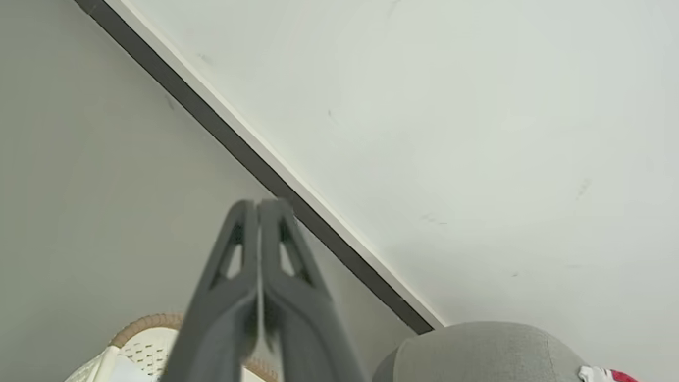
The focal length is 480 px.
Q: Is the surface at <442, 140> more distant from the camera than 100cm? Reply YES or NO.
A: NO.
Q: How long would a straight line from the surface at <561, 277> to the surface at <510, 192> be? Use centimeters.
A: About 22.8cm.
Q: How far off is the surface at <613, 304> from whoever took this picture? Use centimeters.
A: About 100.7cm.
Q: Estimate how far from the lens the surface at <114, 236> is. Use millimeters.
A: About 584mm.
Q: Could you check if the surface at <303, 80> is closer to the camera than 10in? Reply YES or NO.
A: NO.
